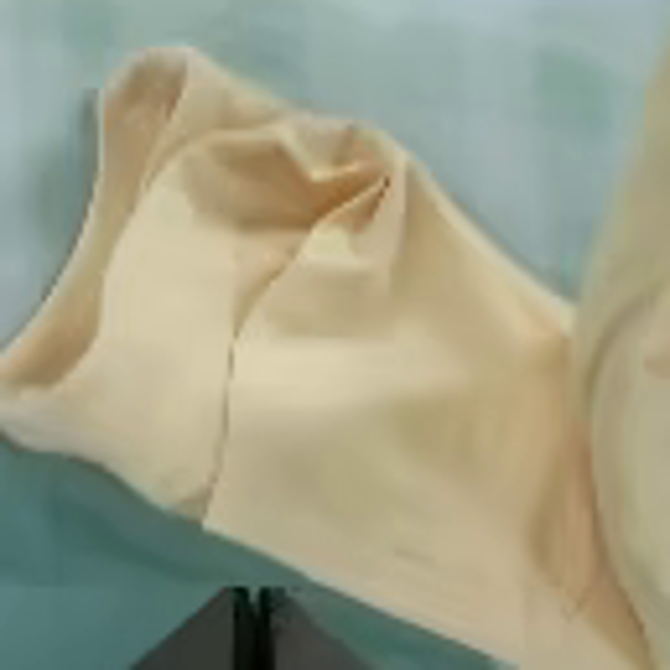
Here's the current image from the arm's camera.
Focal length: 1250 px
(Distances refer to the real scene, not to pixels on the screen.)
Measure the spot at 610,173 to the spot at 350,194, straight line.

Roughly 15.1 cm.

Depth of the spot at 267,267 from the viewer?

Roughly 45.0 cm.

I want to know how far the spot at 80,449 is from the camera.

Roughly 39.6 cm.

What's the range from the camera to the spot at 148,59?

Roughly 45.3 cm.

